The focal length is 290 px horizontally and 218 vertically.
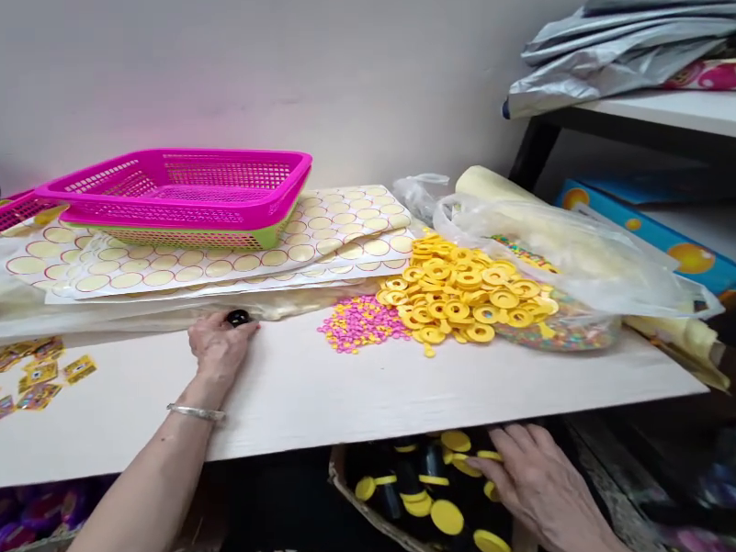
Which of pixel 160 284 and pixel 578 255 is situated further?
pixel 578 255

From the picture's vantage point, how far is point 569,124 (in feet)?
1.678

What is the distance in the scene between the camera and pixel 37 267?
14.03 inches

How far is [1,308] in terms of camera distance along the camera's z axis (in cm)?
37.8

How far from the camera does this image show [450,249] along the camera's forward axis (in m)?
0.465

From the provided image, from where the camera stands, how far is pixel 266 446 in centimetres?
32.6

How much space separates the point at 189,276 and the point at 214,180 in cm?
27.5

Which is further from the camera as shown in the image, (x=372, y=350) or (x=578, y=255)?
(x=578, y=255)

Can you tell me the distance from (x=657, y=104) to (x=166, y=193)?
2.465 ft

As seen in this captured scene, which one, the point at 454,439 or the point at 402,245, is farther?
the point at 402,245

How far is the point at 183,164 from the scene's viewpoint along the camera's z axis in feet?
1.610

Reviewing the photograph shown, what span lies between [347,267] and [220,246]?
210 millimetres

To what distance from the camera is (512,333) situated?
16.42 inches

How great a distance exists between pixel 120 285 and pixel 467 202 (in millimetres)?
575

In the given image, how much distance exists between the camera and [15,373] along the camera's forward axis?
0.395 m

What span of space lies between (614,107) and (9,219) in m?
0.946

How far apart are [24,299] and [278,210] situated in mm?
433

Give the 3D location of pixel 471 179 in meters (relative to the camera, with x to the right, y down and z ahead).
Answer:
(0.213, -0.275, 0.637)

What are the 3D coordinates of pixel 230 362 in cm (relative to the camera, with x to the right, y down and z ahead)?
(-17.0, 14.1, 35.3)

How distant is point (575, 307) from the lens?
1.351ft

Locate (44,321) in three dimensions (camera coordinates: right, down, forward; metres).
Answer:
(-0.501, 0.095, 0.391)
